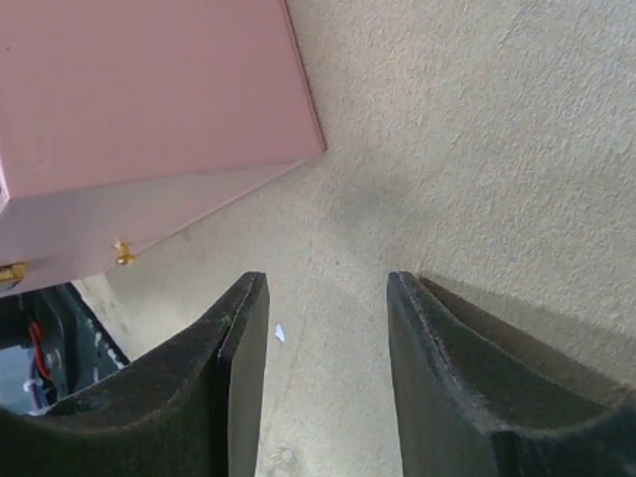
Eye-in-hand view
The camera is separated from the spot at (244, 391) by 10.5 cm.
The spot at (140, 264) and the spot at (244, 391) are 21.0 cm apart.
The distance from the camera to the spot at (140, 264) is 30.2 cm.
